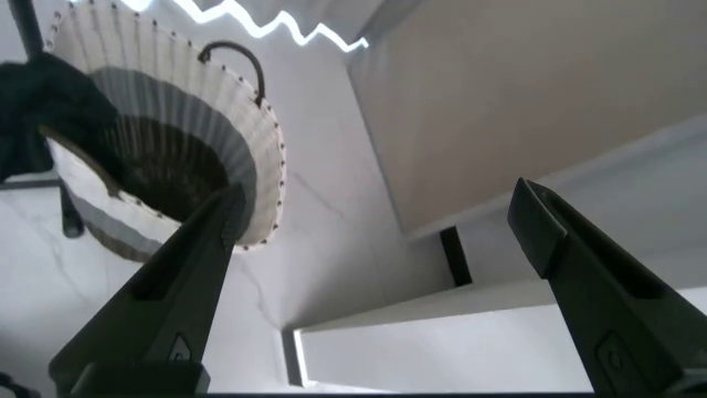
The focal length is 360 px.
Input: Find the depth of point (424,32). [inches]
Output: 51.9
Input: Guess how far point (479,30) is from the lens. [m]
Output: 1.164
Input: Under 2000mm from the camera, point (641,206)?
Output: Yes
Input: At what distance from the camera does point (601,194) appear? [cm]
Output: 98.8
